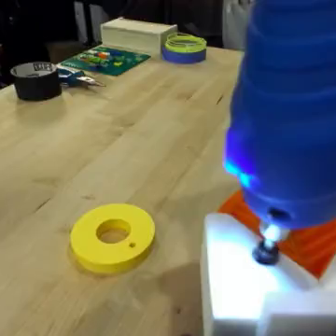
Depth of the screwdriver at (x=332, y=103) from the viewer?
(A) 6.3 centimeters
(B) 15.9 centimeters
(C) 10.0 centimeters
(C) 10.0 centimeters

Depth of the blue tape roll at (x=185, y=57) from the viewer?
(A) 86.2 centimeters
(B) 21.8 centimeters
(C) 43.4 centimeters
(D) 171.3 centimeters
(A) 86.2 centimeters

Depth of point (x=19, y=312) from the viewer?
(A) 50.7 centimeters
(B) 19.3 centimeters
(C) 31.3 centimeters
(C) 31.3 centimeters

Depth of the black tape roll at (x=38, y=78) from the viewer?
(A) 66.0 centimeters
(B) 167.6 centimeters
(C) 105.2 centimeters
(A) 66.0 centimeters

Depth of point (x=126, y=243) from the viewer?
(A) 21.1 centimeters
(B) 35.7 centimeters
(B) 35.7 centimeters

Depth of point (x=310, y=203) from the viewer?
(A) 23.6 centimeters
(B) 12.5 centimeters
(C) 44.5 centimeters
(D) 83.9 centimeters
(B) 12.5 centimeters

